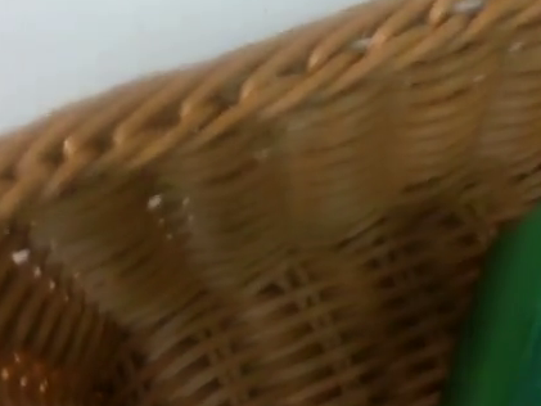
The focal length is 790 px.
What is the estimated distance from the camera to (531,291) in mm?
142

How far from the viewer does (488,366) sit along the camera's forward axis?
0.151m

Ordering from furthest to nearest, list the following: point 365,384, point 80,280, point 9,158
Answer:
point 365,384
point 80,280
point 9,158

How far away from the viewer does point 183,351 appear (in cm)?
18.1

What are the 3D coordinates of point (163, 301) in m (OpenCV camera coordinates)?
(-0.024, 0.022, 0.178)

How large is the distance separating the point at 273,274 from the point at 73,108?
2.62 inches

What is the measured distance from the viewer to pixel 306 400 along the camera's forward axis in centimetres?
18.0

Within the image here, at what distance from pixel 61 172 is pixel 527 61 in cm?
9.3

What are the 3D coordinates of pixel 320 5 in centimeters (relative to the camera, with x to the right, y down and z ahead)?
(1.3, -5.2, 21.4)

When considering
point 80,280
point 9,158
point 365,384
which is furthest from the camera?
point 365,384

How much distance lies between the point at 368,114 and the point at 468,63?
0.070 feet

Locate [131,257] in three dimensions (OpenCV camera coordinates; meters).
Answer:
(-0.028, 0.011, 0.163)

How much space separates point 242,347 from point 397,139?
0.060 m

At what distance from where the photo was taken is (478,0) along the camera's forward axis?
5.69 inches

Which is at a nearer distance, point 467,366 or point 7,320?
point 7,320

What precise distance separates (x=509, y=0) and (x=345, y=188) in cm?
5.1

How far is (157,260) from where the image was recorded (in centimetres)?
16.8

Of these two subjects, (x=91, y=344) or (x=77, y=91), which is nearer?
(x=91, y=344)

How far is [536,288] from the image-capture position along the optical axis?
139 millimetres

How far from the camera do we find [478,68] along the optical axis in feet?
0.508

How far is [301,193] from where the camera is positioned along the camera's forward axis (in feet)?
0.555

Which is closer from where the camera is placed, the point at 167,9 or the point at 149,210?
the point at 149,210
